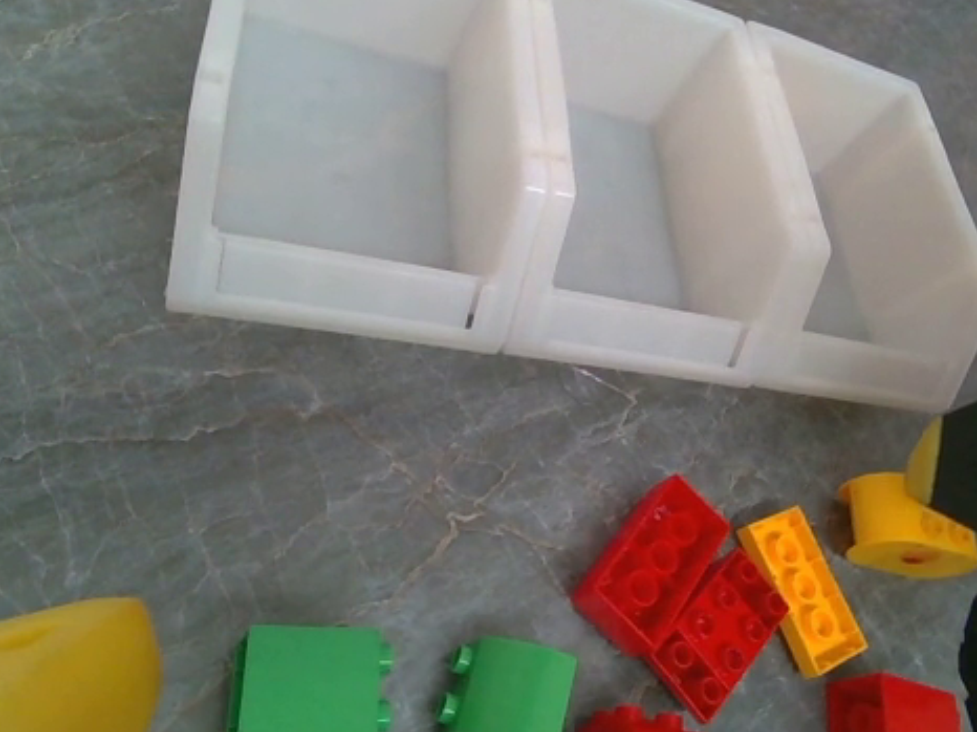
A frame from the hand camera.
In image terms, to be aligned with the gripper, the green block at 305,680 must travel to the right.
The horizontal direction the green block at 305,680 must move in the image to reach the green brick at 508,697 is right.
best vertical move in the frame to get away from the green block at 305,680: up
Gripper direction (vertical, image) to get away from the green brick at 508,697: up.
